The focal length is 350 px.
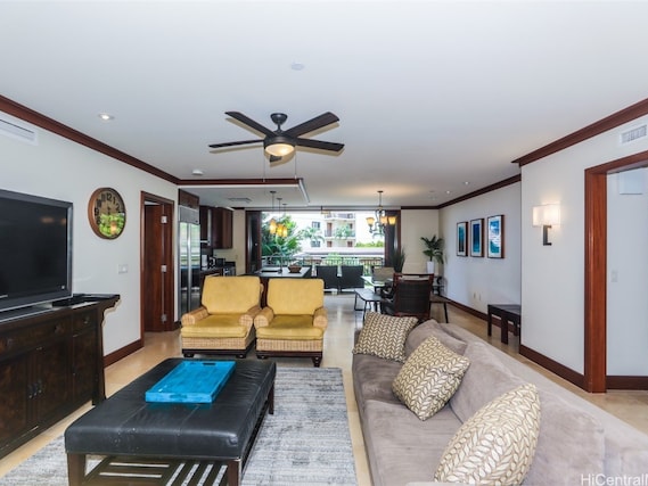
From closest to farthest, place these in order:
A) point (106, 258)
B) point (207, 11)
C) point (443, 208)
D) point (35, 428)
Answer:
1. point (207, 11)
2. point (35, 428)
3. point (106, 258)
4. point (443, 208)

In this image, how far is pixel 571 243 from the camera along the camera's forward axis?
376 cm

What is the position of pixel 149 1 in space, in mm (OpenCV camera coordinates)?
(-808, -1117, 1585)

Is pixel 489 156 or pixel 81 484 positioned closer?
pixel 81 484

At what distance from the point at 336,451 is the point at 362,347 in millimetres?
942

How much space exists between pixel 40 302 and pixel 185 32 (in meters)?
2.23

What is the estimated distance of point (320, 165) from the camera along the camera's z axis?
16.3ft

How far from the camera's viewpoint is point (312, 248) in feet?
47.0

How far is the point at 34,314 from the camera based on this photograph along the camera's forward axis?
2288 millimetres

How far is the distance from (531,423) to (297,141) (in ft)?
7.53

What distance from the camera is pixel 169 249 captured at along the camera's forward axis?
554 centimetres

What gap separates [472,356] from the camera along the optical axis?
2.09 meters

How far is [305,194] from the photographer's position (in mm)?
7135

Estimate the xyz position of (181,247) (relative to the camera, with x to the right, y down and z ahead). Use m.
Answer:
(-2.43, 0.08, 5.86)

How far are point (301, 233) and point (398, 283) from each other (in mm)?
8275

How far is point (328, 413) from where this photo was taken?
9.45 feet

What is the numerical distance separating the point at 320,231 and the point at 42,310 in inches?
508

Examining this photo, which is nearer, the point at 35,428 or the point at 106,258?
the point at 35,428

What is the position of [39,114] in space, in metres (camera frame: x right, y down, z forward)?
(-2.45, -1.11, 2.91)

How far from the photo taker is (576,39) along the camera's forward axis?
77.6 inches

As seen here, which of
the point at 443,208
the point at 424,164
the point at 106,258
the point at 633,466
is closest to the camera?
the point at 633,466

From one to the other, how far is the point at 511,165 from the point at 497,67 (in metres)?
3.18

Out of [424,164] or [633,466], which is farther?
[424,164]
